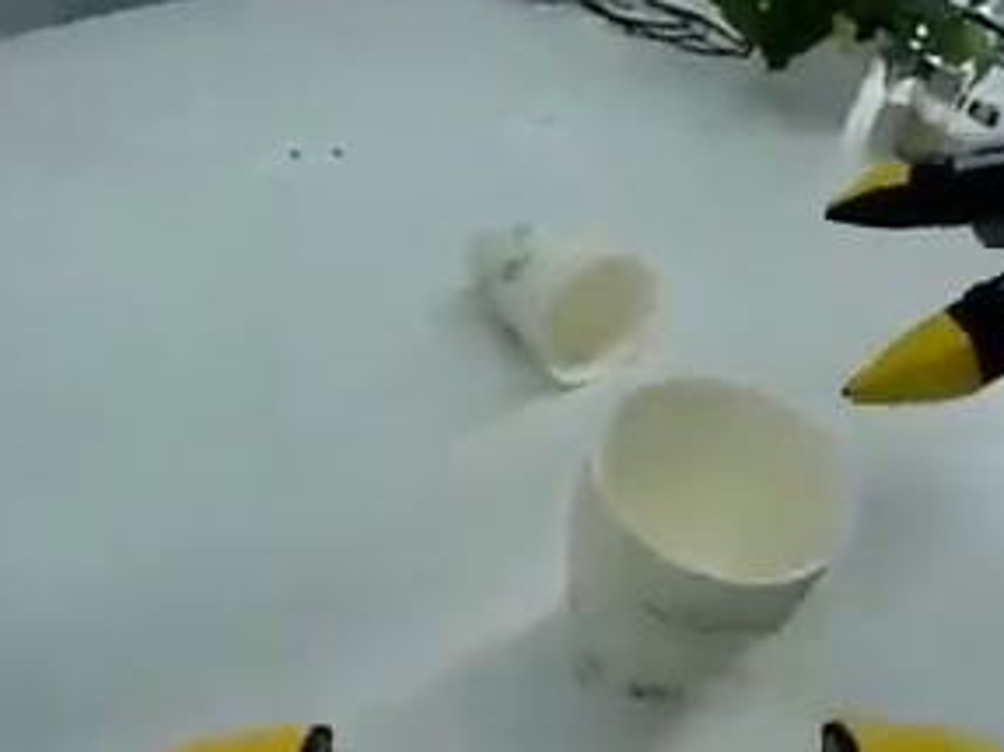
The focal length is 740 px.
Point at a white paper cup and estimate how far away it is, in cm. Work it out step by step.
Pixel: (711, 501)
Endpoints: (643, 693), (751, 390)
Span in the image = sqrt((751 - 643)^2 + (693 - 390)^2) = 322 px
Real span: about 10.0 cm
Distance = focal length * real span / span in the image = 740 * 10.0 / 322 = 23.0 cm
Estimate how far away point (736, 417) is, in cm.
22.1
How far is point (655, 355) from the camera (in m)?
0.408
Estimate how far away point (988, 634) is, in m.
0.296
